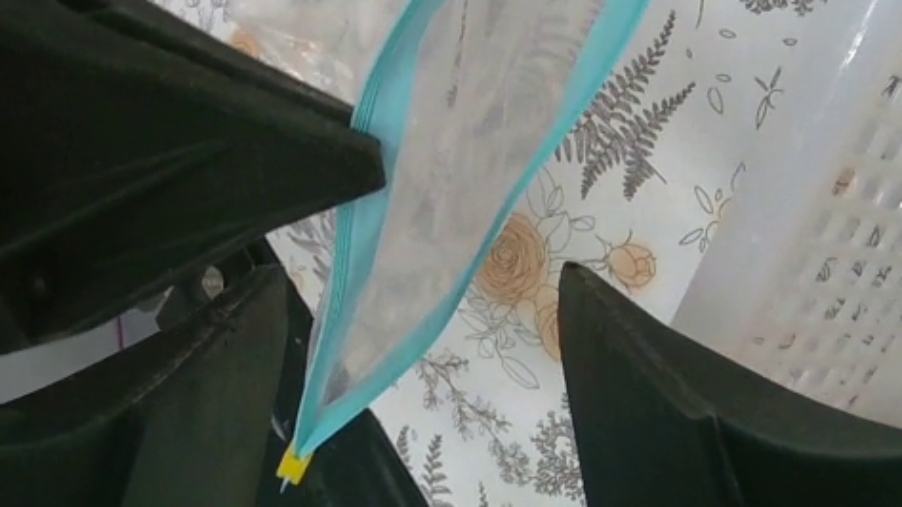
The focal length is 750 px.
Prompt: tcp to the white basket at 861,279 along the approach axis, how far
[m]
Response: The white basket at 861,279: 0.019 m.

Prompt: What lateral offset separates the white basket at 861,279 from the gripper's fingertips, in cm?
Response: I'd say 10.8 cm to the right.

